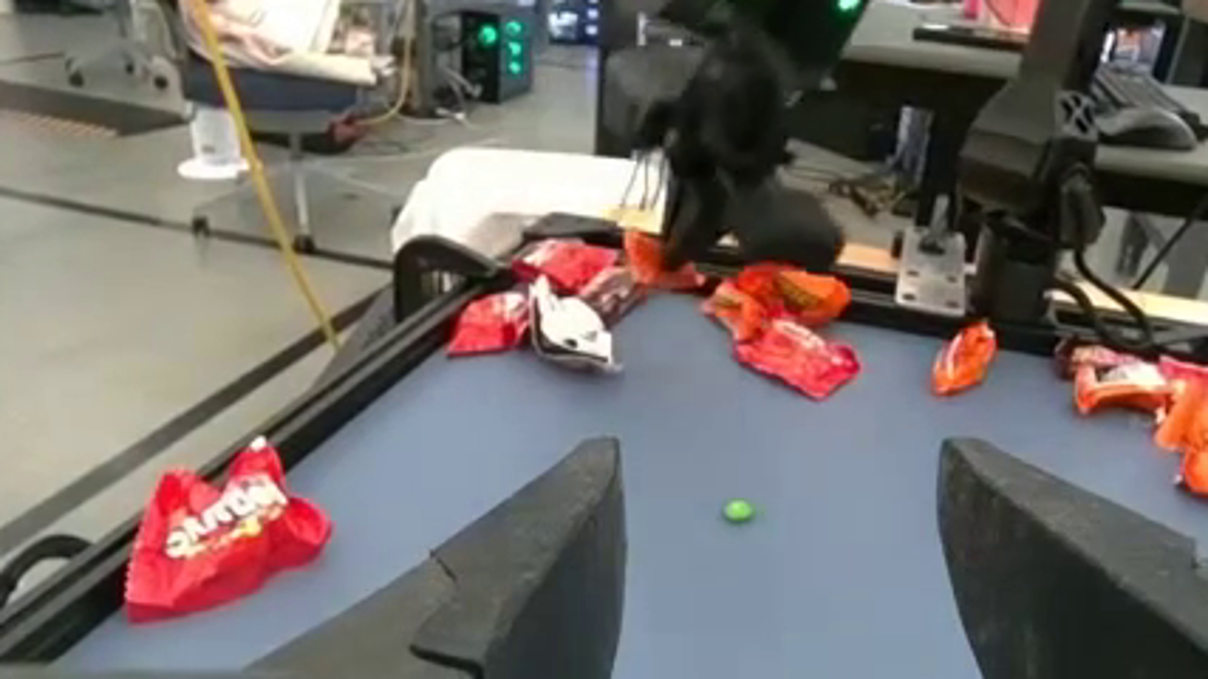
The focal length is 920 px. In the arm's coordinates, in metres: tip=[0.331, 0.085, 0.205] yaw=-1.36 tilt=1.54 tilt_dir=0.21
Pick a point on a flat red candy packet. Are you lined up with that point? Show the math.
Flat red candy packet: pixel (227, 530)
Spot straight below the gripper: below the image
Gap right in the image ≈ -0.194 m
Gap up in the image ≈ 0.221 m
Image right, in the arm's axes = (cos(yaw), sin(yaw)) = (cos(-1.36), sin(-1.36)) = (0.209, -0.978)
Image up, in the arm's axes = (-sin(yaw), cos(yaw)) = (0.978, 0.209)
Move = gap right × image right + gap up × image up = -0.194 × (0.209, -0.978) + 0.221 × (0.978, 0.209) = (0.176, 0.236) m
Target = tip + move = (0.331, 0.085) + (0.176, 0.236) = (0.507, 0.321) m
Distance to move = √(0.176² + 0.236²) = 0.294 m
Lined up (within 0.02 m)? 0.294 ≥ 0.02, so no
